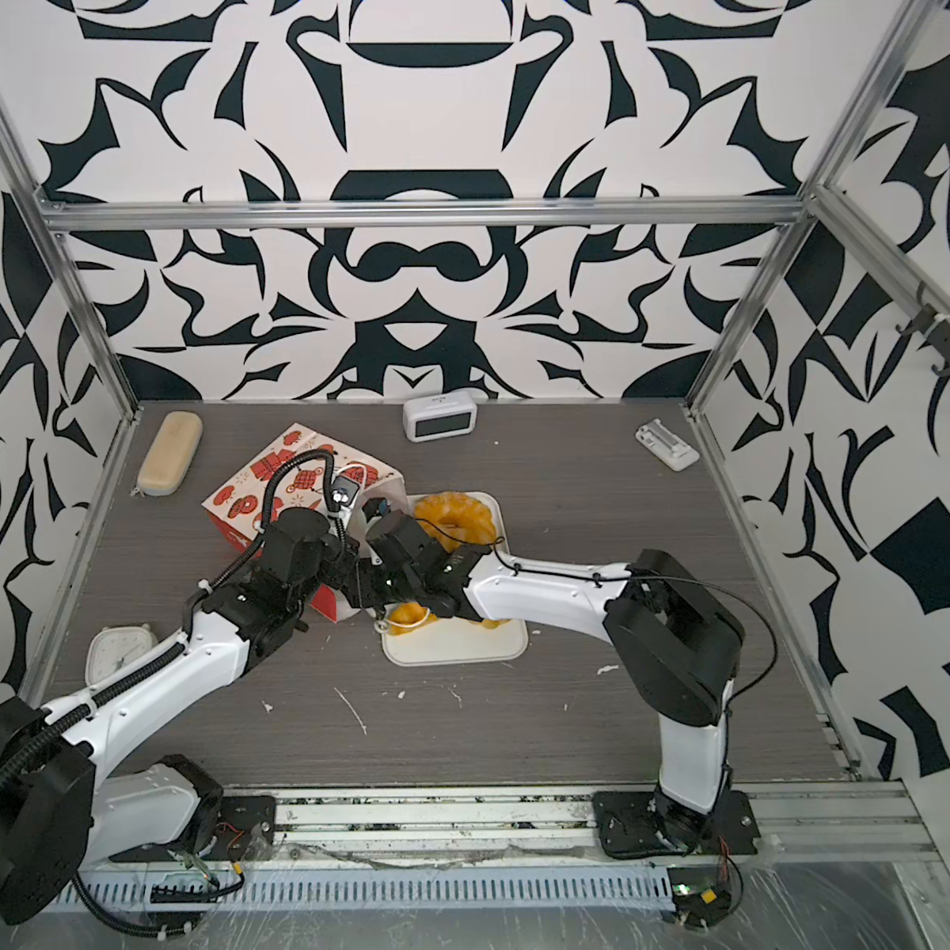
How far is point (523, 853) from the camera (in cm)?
73.2
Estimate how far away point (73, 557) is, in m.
1.06
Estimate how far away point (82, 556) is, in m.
1.06
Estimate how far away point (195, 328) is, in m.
1.14
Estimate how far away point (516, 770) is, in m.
0.80
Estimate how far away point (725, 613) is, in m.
0.53
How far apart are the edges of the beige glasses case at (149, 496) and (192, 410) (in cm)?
18.8
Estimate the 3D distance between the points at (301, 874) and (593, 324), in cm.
100.1
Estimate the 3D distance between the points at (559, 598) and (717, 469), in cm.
80.0
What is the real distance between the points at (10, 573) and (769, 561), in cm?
124.8
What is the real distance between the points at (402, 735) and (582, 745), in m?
0.25
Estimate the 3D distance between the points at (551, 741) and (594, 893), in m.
0.17
